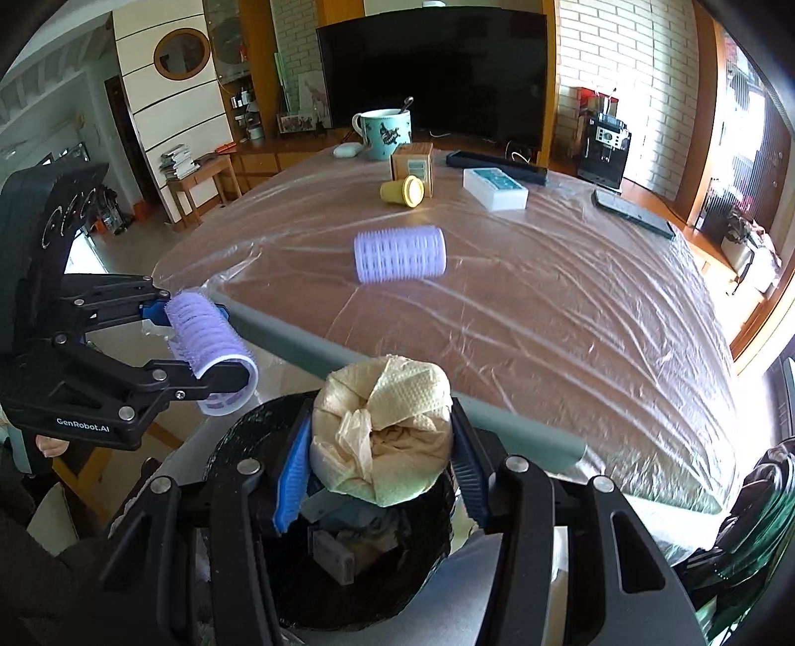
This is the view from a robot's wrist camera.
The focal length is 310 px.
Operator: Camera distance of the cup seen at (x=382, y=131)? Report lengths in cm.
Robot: Around 40.7 centimeters.
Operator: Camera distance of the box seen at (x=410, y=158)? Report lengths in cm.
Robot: Around 31.0 centimeters.
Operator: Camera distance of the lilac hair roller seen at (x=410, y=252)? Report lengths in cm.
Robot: Around 22.9 centimeters.
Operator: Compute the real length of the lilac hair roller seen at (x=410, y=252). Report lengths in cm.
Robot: Approximately 6.9 centimeters.
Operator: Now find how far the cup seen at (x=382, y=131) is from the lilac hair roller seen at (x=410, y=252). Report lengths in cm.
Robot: ~31.2 centimeters
